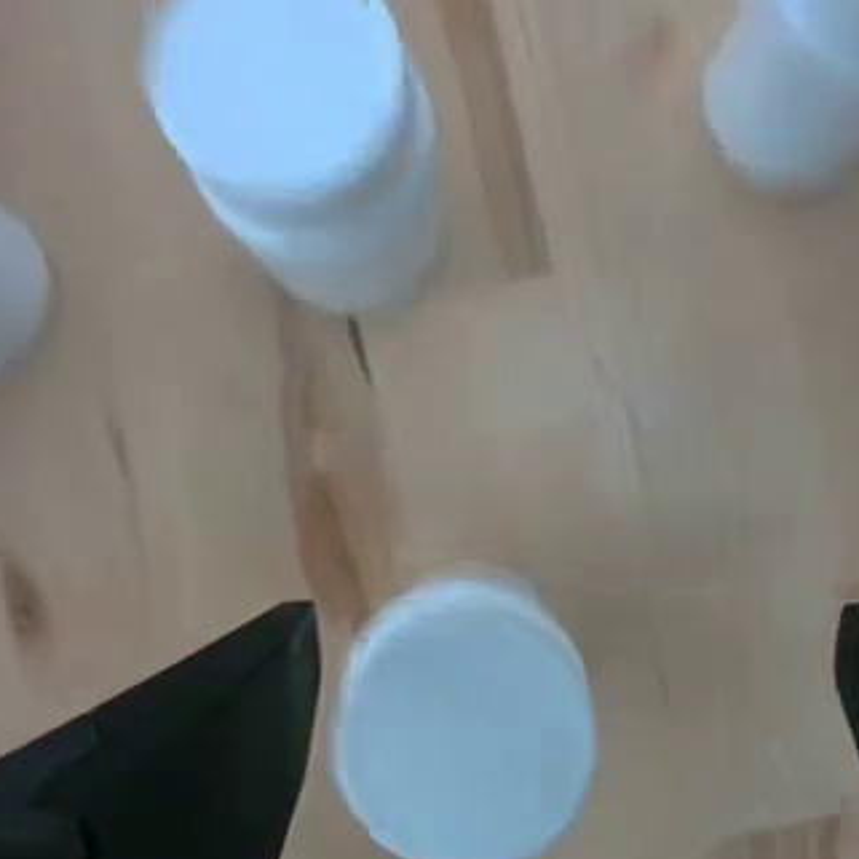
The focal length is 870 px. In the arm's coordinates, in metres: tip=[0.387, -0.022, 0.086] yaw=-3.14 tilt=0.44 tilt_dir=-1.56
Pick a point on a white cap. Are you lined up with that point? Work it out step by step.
White cap: at (464, 747)
Spot straight below the gripper: (579, 636)
Error right in the image ≈ -0.016 m
Error up in the image ≈ -0.015 m
Image right, in the arm's axes = (cos(yaw), sin(yaw)) = (cos(-3.14), sin(-3.14)) = (-1.000, -0.002)
Image up, in the arm's axes = (-sin(yaw), cos(yaw)) = (0.002, -1.000)
Move = error right × image right + error up × image up = -0.016 × (-1.000, -0.002) + (-0.015) × (0.002, -1.000) = (0.016, 0.015) m
Goal = tip + move = (0.387, -0.022) + (0.016, 0.015) = (0.403, -0.007) m
Length of the move = √(0.016² + 0.015²) = 0.022 m
Lined up (within 0.02 m)? 0.022 ≥ 0.02, so no
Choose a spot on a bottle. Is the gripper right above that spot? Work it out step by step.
Bottle: at (287, 92)
Spot straight below the gripper: (579, 636)
Error right in the image ≈ -0.040 m
Error up in the image ≈ 0.073 m
Image right, in the arm's axes = (cos(yaw), sin(yaw)) = (cos(-3.14), sin(-3.14)) = (-1.000, -0.002)
Image up, in the arm's axes = (-sin(yaw), cos(yaw)) = (0.002, -1.000)
Move = error right × image right + error up × image up = -0.040 × (-1.000, -0.002) + 0.073 × (0.002, -1.000) = (0.040, -0.073) m
Goal = tip + move = (0.387, -0.022) + (0.040, -0.073) = (0.427, -0.095) m
Length of the move = √(0.040² + (-0.073)²) = 0.083 m
Lined up (within 0.02 m)? 0.083 ≥ 0.02, so no
